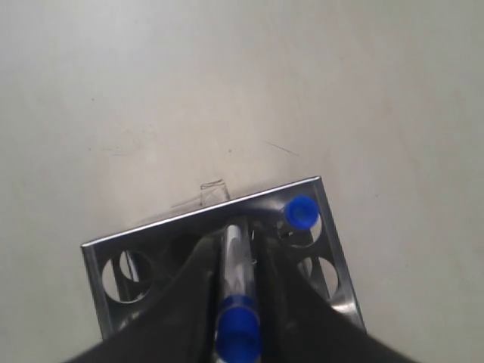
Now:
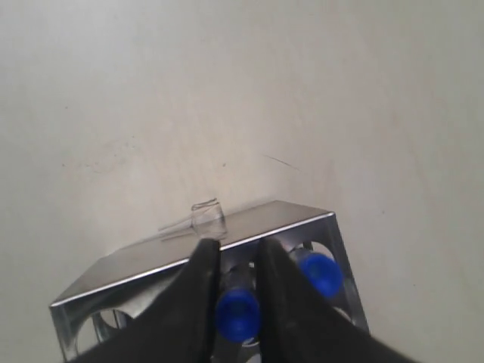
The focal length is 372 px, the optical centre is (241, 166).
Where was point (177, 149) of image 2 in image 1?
[188, 136]
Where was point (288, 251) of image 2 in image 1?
[279, 209]
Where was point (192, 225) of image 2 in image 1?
[201, 203]
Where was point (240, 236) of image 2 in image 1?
[239, 198]
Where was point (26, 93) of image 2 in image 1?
[58, 86]
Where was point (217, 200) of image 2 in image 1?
[223, 181]
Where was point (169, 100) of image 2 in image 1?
[181, 93]
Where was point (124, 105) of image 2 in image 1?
[142, 97]
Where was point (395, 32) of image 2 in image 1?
[386, 34]
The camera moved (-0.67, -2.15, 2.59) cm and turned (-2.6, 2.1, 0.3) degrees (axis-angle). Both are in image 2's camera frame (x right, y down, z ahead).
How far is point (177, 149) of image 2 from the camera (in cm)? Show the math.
Match in image 1: (188, 136)
Lens distortion: small
Without the rotation = (188, 136) rotated by (2.6, -2.1, -0.3) degrees = (174, 119)
Disparity in y = 119 - 149 = -30 px
Pixels from centre = 119 - 166 = -47 px
Depth = (focal length * move down - pixels from centre * move ahead) / disparity = (372 * (-2.15) - (-47) * 2.59) / (-30) = (-799.8 - (-121.73)) / (-30) = -678.07 / (-30) = 22.6 cm
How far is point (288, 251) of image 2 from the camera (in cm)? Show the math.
Match in image 1: (279, 209)
Lens distortion: small
Without the rotation = (279, 209) rotated by (2.6, -2.1, -0.3) degrees = (265, 192)
Disparity in y = 192 - 251 = -59 px
Pixels from centre = 192 - 166 = 26 px
Depth = (focal length * move down - pixels from centre * move ahead) / disparity = (372 * (-2.15) - 26 * 2.59) / (-59) = (-799.8 - 67.34) / (-59) = -867.14 / (-59) = 14.7 cm
